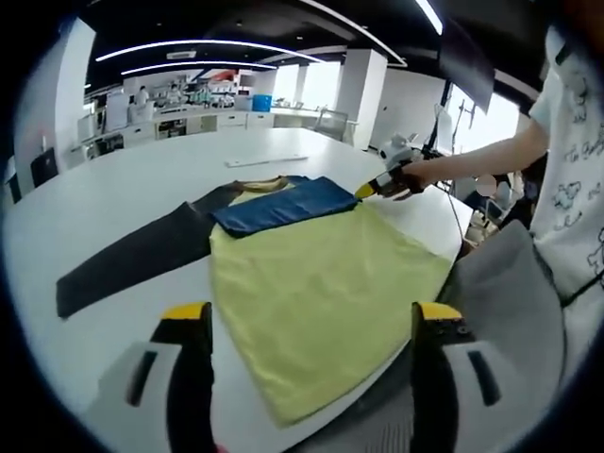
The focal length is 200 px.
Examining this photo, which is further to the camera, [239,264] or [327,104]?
[327,104]

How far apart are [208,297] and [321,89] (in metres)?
6.446

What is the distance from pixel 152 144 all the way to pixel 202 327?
1005mm

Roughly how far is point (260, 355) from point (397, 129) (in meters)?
5.513

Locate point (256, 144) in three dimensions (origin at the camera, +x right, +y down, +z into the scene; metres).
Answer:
(-0.224, -0.313, 0.761)

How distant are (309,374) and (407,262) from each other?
0.244m

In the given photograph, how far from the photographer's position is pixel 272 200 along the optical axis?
39.7cm

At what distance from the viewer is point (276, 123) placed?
2845mm

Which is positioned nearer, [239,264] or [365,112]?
[239,264]

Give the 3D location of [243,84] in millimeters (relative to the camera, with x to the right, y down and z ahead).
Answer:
(-1846, -3730, 4301)

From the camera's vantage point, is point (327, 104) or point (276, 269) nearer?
point (276, 269)

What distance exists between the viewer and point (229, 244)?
0.899 feet

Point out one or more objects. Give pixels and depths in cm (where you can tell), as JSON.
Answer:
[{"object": "brown collar", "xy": [260, 186], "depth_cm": 44.2}, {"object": "white table", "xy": [104, 198]}, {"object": "dark grey sleeve", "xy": [132, 257]}, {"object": "thin white strip", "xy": [266, 161], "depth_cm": 60.4}, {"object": "blue sleeve", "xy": [283, 202], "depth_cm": 40.0}]

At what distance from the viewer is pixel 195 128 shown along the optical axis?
3944 mm

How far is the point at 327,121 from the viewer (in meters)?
2.946

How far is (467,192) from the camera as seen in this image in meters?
1.974

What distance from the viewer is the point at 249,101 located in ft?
8.103

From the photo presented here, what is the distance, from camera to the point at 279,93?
5991 mm
